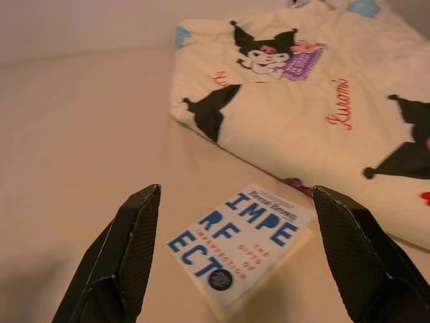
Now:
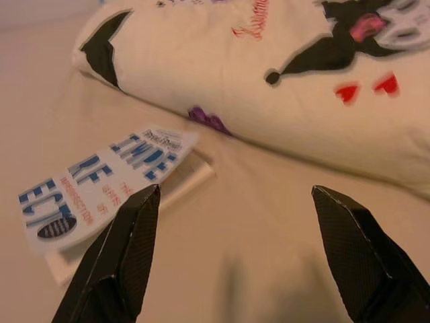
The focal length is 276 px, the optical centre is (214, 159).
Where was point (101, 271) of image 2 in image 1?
on the gripper
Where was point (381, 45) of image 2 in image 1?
out of view
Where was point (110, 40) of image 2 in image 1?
[221, 110]
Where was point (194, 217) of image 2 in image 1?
[307, 273]
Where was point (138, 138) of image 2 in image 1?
[247, 198]
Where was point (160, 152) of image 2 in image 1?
[276, 217]
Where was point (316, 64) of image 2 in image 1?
[403, 167]
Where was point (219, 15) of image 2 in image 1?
[309, 96]
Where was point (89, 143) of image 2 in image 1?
[207, 198]
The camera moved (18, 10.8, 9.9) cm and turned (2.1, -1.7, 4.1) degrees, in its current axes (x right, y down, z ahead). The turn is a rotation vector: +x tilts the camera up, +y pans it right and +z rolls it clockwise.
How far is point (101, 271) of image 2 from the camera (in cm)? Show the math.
Same point in image 1: it moves with the camera, so can't triangulate
Depth by eye ≈ 6.6 cm
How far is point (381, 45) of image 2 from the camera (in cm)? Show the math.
Same point in image 1: out of view, so can't triangulate
Depth by eye ≈ 27.4 cm
